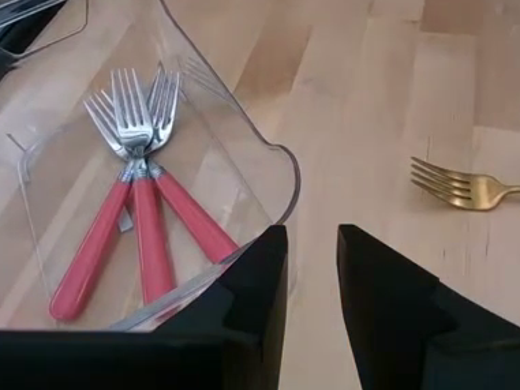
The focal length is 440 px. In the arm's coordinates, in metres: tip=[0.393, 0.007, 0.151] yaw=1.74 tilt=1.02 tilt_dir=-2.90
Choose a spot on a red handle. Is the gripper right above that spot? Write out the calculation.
Red handle: pixel (75, 289)
Spot straight below the gripper: (325, 385)
Gap right in the image ~ -0.152 m
Gap up in the image ~ 0.056 m
Image right, in the arm's axes = (cos(yaw), sin(yaw)) = (cos(1.74), sin(1.74)) = (-0.168, 0.986)
Image up, in the arm's axes = (-sin(yaw), cos(yaw)) = (-0.986, -0.168)
Move = gap right * image right + gap up * image up = -0.152 * (-0.168, 0.986) + 0.056 * (-0.986, -0.168) = (-0.030, -0.159) m
Target = tip + move = (0.393, 0.007) + (-0.030, -0.159) = (0.363, -0.152) m
Distance to move = sqrt((-0.030)**2 + (-0.159)**2) = 0.162 m
Lined up (within 0.02 m)? 0.162 >= 0.02, so no
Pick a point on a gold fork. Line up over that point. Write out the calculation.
Gold fork: pixel (472, 192)
Spot straight below the gripper: (325, 385)
Gap right in the image ~ 0.102 m
Gap up in the image ~ 0.107 m
Image right, in the arm's axes = (cos(yaw), sin(yaw)) = (cos(1.74), sin(1.74)) = (-0.168, 0.986)
Image up, in the arm's axes = (-sin(yaw), cos(yaw)) = (-0.986, -0.168)
Move = gap right * image right + gap up * image up = 0.102 * (-0.168, 0.986) + 0.107 * (-0.986, -0.168) = (-0.123, 0.083) m
Target = tip + move = (0.393, 0.007) + (-0.123, 0.083) = (0.270, 0.090) m
Distance to move = sqrt((-0.123)**2 + 0.083**2) = 0.148 m
Lined up to begin with (within 0.02 m)? 0.148 >= 0.02, so no
